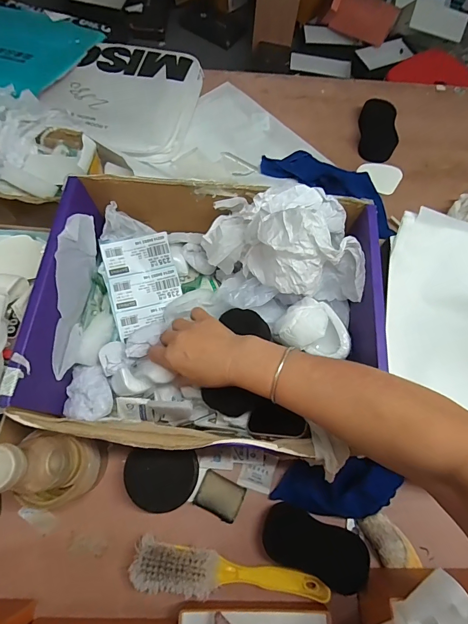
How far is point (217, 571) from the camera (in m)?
0.412
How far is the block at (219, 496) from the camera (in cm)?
47.2
